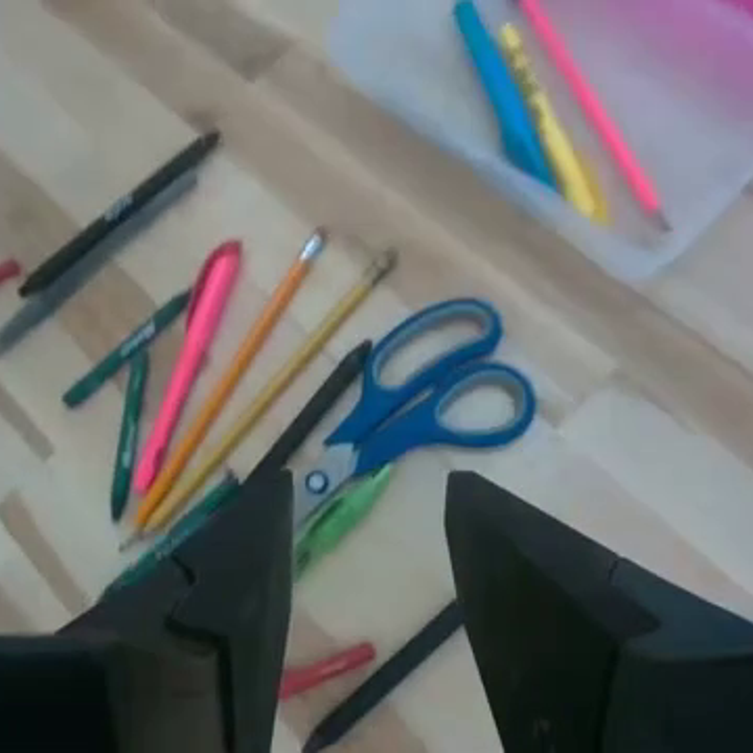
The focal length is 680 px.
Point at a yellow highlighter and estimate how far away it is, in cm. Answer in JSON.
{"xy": [578, 180], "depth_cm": 33.2}
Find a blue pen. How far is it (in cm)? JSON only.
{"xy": [526, 153], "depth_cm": 34.1}
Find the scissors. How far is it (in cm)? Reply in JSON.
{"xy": [392, 425], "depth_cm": 31.6}
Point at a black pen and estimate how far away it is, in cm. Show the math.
Position in the image: (187, 160)
Edges: (19, 294), (219, 134)
Size in the image = sqrt((219 - 19)^2 + (294 - 134)^2) = 256 px
Actual size: about 14.4 cm
Depth = focal length * actual size / size in the image = 680 * 14.4 / 256 = 38.2 cm
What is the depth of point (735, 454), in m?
0.296
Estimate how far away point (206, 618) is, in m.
0.061
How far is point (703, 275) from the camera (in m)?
0.323
